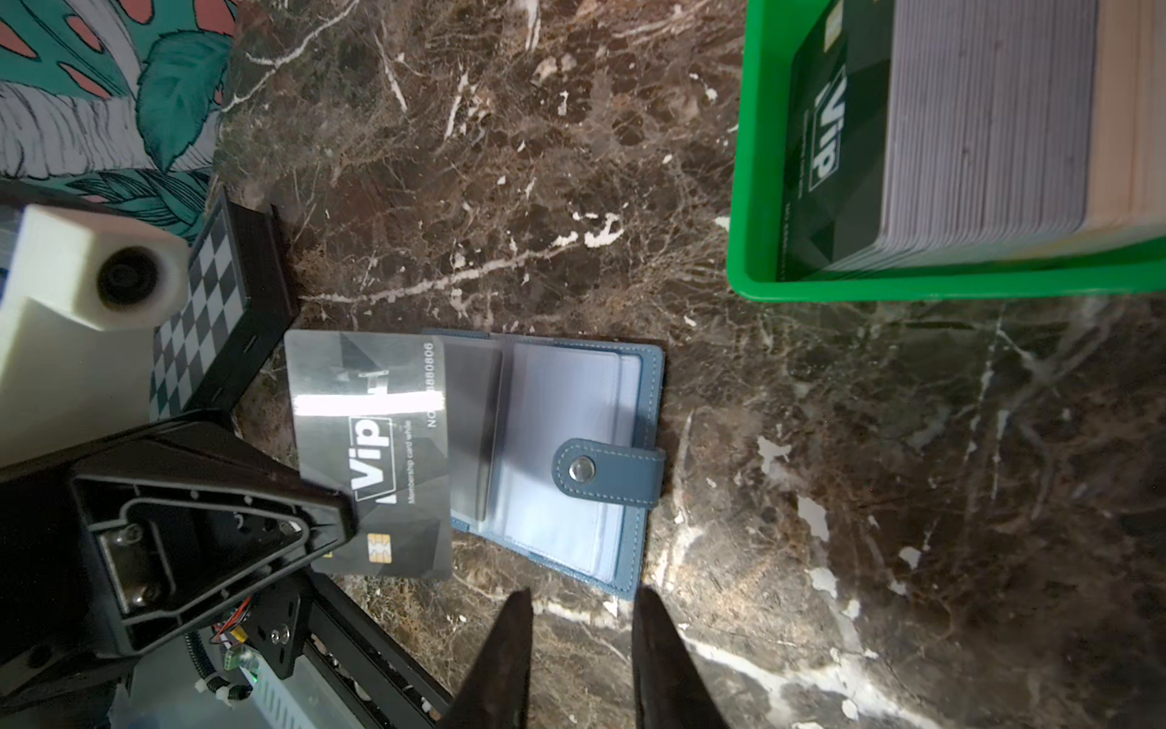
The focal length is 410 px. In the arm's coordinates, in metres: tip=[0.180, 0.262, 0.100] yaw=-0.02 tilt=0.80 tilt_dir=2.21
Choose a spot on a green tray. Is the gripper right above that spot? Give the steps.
Green tray: pixel (758, 208)
Going straight down, the gripper lands at: (689, 534)
Gap right in the picture ≈ 0.038 m
Gap up in the picture ≈ 0.106 m
Picture right, in the arm's axes = (cos(yaw), sin(yaw)) = (cos(-0.02), sin(-0.02)) = (1.000, -0.020)
Picture up, in the arm's axes = (-sin(yaw), cos(yaw)) = (0.020, 1.000)
Move = gap right * picture right + gap up * picture up = 0.038 * (1.000, -0.020) + 0.106 * (0.020, 1.000) = (0.040, 0.105) m
New position = tip + move = (0.180, 0.262) + (0.040, 0.105) = (0.220, 0.367) m
Distance to move = sqrt(0.040^2 + 0.105^2) = 0.112 m
Lined up (within 0.02 m)? 0.112 >= 0.02, so no
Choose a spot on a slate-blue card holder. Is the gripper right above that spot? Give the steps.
Slate-blue card holder: pixel (572, 454)
Going straight down, the gripper lands at: (689, 534)
Gap right in the picture ≈ -0.033 m
Gap up in the picture ≈ 0.031 m
Picture right, in the arm's axes = (cos(yaw), sin(yaw)) = (cos(-0.02), sin(-0.02)) = (1.000, -0.020)
Picture up, in the arm's axes = (-sin(yaw), cos(yaw)) = (0.020, 1.000)
Move = gap right * picture right + gap up * picture up = -0.033 * (1.000, -0.020) + 0.031 * (0.020, 1.000) = (-0.032, 0.032) m
New position = tip + move = (0.180, 0.262) + (-0.032, 0.032) = (0.148, 0.294) m
Distance to move = sqrt((-0.032)^2 + 0.032^2) = 0.045 m
Lined up (within 0.02 m)? 0.045 >= 0.02, so no
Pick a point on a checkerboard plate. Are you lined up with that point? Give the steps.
Checkerboard plate: pixel (201, 315)
Going straight down, the gripper lands at: (689, 534)
Gap right in the picture ≈ -0.423 m
Gap up in the picture ≈ 0.142 m
Picture right, in the arm's axes = (cos(yaw), sin(yaw)) = (cos(-0.02), sin(-0.02)) = (1.000, -0.020)
Picture up, in the arm's axes = (-sin(yaw), cos(yaw)) = (0.020, 1.000)
Move = gap right * picture right + gap up * picture up = -0.423 * (1.000, -0.020) + 0.142 * (0.020, 1.000) = (-0.420, 0.150) m
New position = tip + move = (0.180, 0.262) + (-0.420, 0.150) = (-0.240, 0.412) m
Distance to move = sqrt((-0.420)^2 + 0.150^2) = 0.446 m
Lined up (within 0.02 m)? 0.446 >= 0.02, so no
